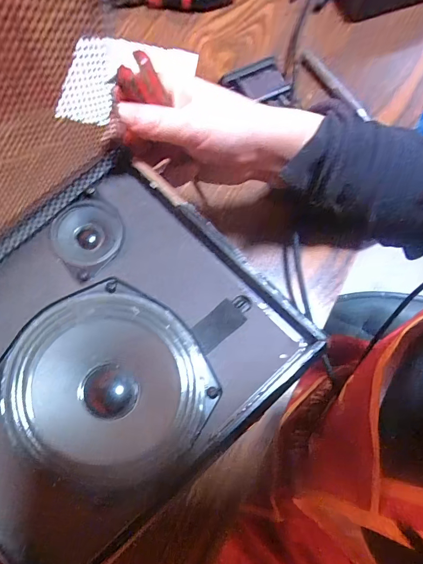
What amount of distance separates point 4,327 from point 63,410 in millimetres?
67

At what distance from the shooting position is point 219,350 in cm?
22.5

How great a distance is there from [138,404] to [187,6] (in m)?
0.45

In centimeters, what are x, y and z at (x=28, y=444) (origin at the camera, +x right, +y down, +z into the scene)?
(-11.2, 9.9, 18.2)

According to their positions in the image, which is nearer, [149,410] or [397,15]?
[149,410]

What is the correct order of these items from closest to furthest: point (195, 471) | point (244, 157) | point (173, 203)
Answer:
point (195, 471)
point (173, 203)
point (244, 157)

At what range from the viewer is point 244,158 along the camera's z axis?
0.29 meters

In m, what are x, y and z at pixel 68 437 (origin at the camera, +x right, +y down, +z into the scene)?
(-0.090, 0.098, 0.192)

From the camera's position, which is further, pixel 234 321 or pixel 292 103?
pixel 292 103

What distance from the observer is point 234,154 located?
0.943 ft

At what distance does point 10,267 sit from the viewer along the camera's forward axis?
0.769ft

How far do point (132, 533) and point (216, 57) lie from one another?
0.48 metres

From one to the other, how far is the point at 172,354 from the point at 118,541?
11.7cm

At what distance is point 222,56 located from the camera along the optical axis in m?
0.46

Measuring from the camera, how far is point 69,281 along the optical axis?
0.24 metres

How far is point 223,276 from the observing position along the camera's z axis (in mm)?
250

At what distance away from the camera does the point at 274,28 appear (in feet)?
1.56

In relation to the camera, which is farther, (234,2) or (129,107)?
(234,2)

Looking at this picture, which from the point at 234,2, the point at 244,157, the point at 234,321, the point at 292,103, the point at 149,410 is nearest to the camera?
the point at 149,410

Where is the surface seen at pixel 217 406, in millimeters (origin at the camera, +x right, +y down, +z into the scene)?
(3, 81, 208)

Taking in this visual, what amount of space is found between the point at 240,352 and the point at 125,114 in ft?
0.54

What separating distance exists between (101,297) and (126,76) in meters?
0.14

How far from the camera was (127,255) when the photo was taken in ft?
0.82
